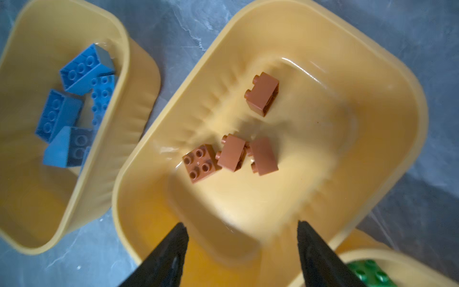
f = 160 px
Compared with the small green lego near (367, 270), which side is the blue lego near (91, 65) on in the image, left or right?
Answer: left
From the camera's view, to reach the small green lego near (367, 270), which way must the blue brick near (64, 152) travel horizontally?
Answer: right
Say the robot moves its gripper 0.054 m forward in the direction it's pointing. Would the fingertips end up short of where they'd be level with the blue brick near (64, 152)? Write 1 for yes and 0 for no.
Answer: 1
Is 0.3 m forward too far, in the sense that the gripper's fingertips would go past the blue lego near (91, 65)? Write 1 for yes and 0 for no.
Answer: 1
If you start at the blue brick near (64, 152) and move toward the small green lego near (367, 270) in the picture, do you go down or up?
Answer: down
